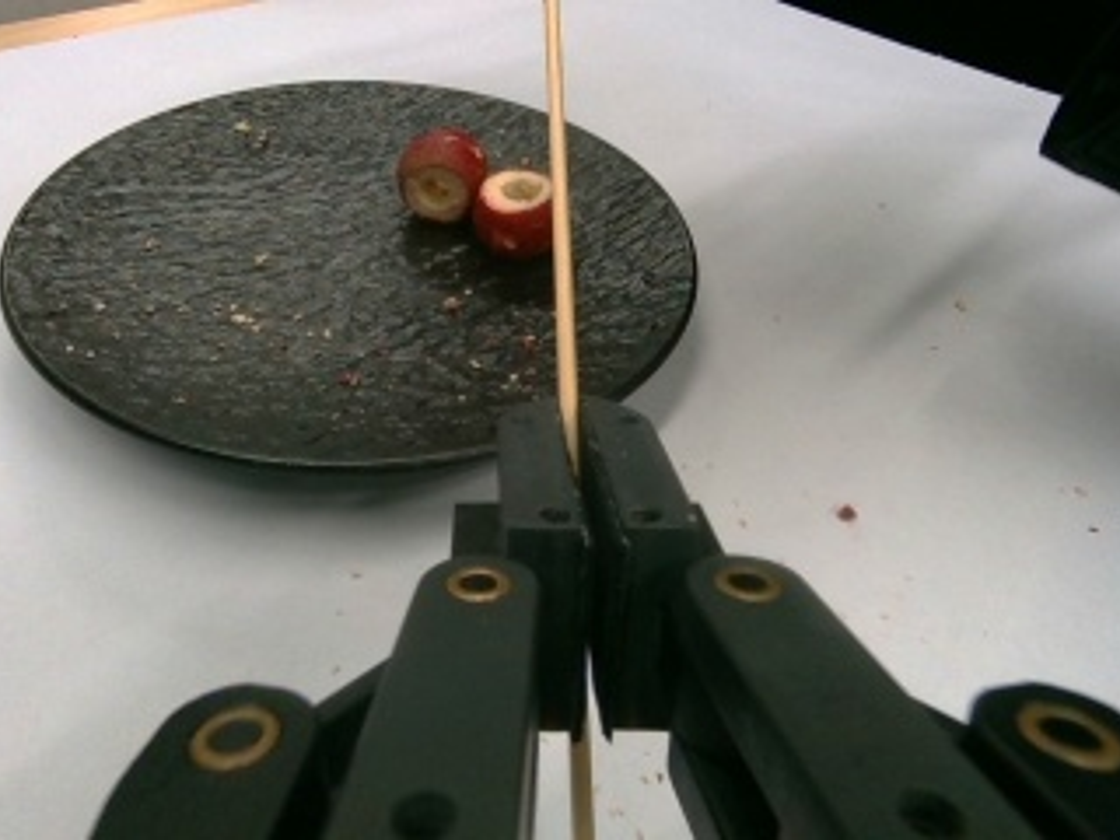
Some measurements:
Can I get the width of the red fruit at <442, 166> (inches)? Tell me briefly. Something like 1.1 inches.
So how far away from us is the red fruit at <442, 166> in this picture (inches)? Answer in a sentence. Its depth is about 9.8 inches.
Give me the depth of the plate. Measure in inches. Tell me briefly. 8.7 inches from the camera.
